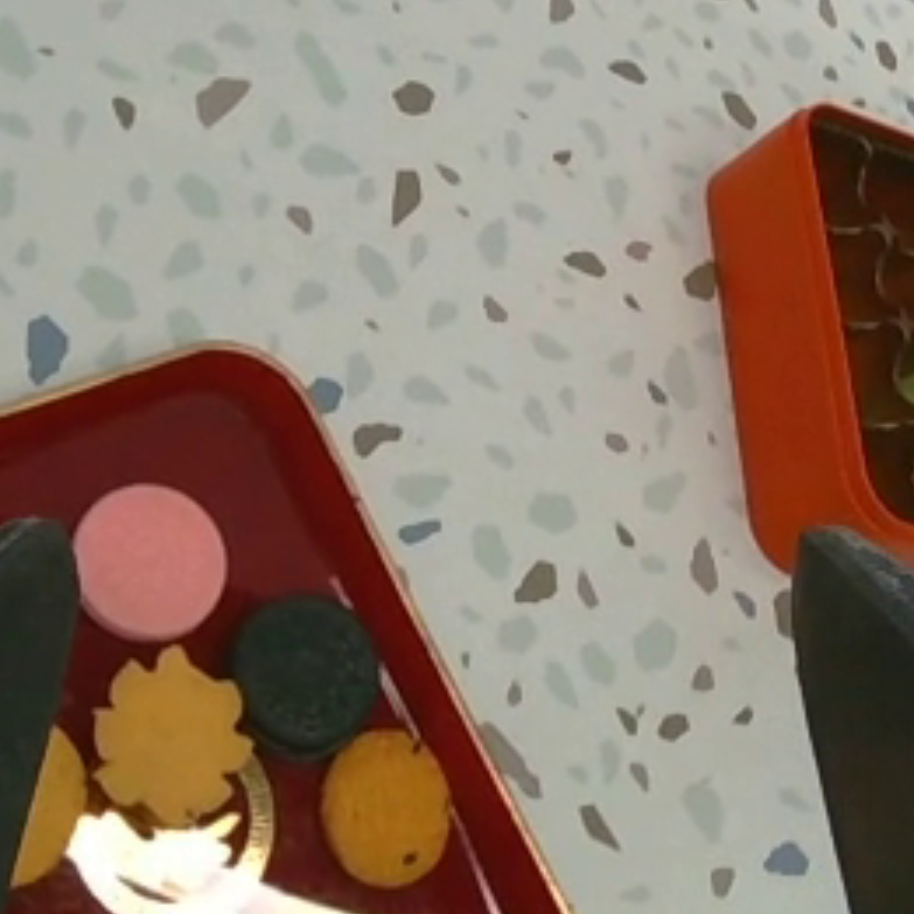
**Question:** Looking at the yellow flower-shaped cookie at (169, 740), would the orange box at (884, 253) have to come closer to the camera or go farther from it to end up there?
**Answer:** closer

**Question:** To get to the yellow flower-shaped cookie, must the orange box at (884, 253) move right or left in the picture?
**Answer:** left

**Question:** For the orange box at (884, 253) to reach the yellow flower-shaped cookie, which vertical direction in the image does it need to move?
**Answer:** down

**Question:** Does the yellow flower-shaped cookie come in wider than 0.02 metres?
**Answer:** yes

